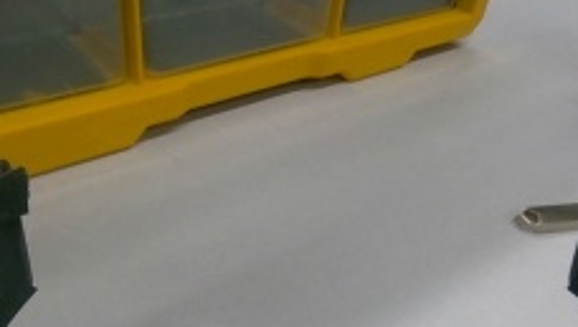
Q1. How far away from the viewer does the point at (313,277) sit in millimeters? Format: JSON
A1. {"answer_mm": 199}

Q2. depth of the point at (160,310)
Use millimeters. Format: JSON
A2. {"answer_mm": 178}

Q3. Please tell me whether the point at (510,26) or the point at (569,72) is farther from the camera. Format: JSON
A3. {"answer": "point at (510,26)"}

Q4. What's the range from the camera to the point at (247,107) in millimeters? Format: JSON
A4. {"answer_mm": 300}

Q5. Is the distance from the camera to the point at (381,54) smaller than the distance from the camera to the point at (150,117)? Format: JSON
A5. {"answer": false}

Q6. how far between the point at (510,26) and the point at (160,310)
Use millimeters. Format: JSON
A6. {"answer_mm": 387}

